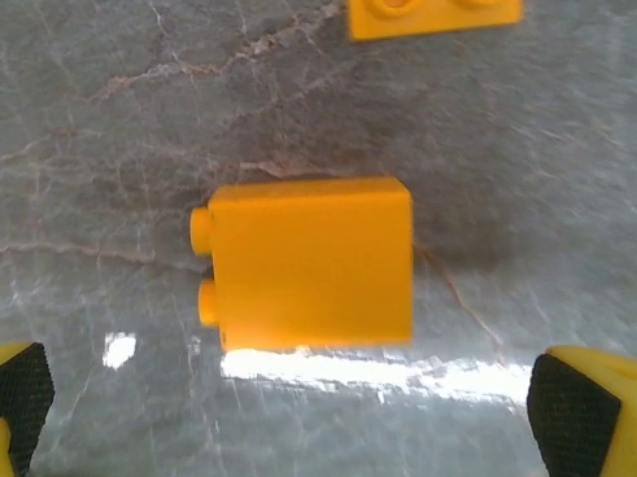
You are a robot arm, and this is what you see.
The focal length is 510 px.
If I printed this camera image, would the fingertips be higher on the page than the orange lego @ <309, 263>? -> Nope.
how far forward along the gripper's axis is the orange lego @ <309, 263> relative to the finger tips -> 0.5 in along the approach axis.
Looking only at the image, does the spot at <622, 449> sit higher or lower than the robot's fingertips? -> In the image, the spot at <622, 449> appears lower than the robot's fingertips.
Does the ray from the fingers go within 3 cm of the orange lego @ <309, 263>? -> Yep
